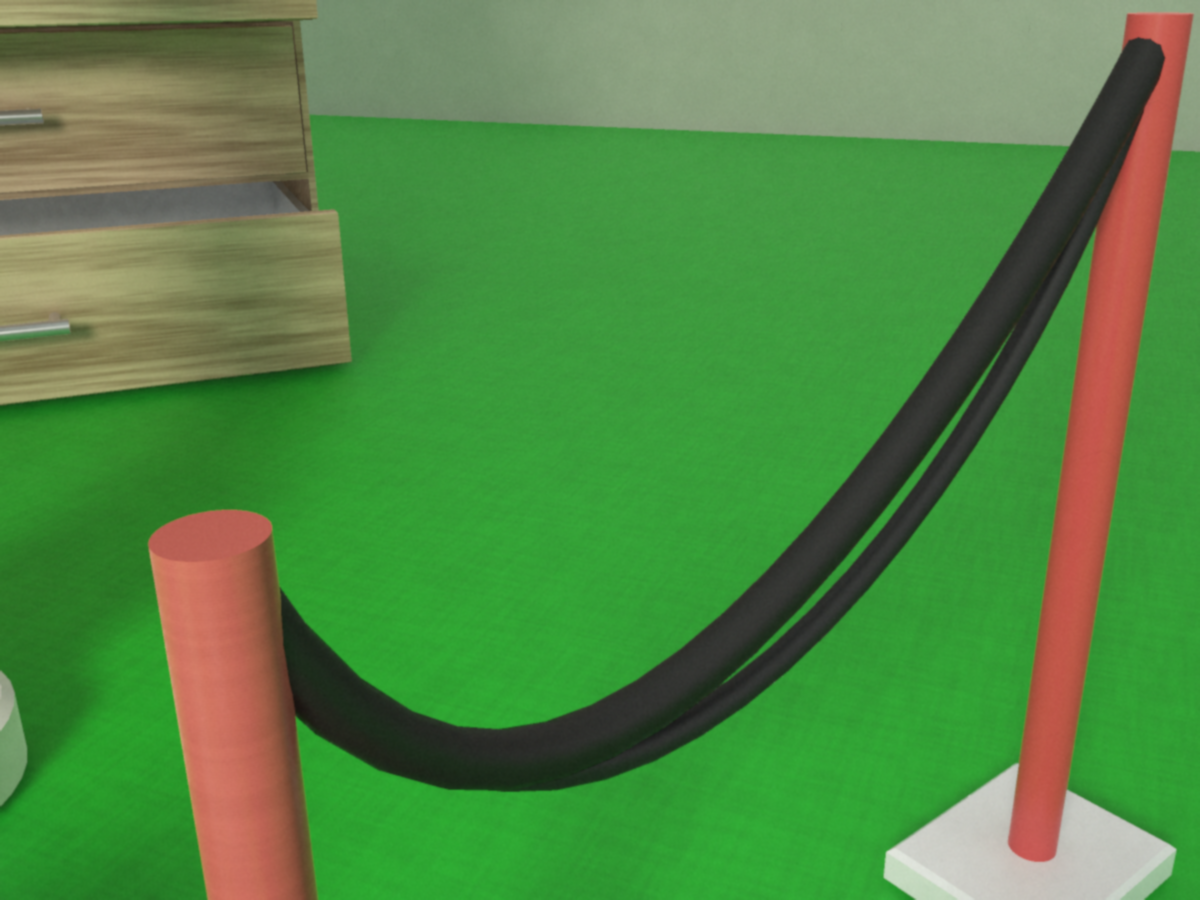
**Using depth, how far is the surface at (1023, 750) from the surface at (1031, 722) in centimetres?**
1.3 centimeters

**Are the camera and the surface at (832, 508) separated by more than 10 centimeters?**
yep

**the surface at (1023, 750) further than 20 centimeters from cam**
yep

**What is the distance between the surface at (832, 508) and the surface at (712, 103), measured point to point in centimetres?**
216.6 centimeters

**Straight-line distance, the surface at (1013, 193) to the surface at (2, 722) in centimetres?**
153.1 centimeters

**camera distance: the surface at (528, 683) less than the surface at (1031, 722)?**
nope

